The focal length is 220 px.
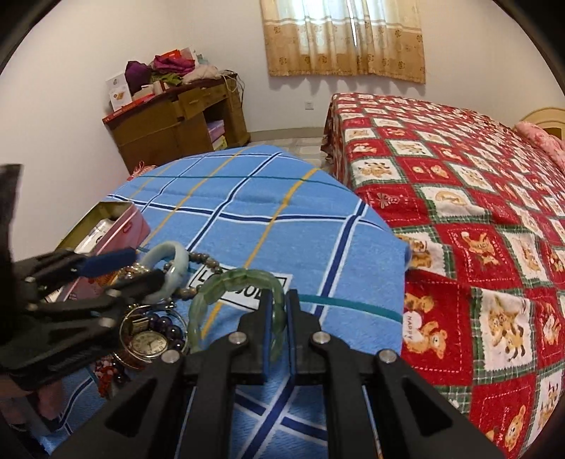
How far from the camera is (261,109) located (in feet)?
6.31

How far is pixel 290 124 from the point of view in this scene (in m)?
2.01

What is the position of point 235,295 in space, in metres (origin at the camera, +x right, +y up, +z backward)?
(-0.033, -0.044, -0.169)

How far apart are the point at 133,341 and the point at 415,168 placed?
0.42 metres

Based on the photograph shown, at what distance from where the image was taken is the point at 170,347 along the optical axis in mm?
139

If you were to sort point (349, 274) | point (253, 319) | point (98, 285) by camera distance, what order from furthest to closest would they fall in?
1. point (98, 285)
2. point (349, 274)
3. point (253, 319)

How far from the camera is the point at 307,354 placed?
73 millimetres

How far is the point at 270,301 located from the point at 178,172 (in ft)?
1.19

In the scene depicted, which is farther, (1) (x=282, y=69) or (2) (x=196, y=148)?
(1) (x=282, y=69)

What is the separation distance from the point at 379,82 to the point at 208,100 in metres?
1.57

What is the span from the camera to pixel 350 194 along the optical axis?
22.6 cm

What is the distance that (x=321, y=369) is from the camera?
2.62 inches

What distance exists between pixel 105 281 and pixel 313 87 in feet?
7.16

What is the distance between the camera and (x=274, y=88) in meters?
1.74

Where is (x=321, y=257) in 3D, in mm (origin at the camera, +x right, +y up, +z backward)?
(34, -13, -158)

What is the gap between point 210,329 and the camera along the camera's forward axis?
0.15 m

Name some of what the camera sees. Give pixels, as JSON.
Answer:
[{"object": "green bangle", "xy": [226, 282]}]

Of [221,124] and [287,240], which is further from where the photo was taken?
[221,124]
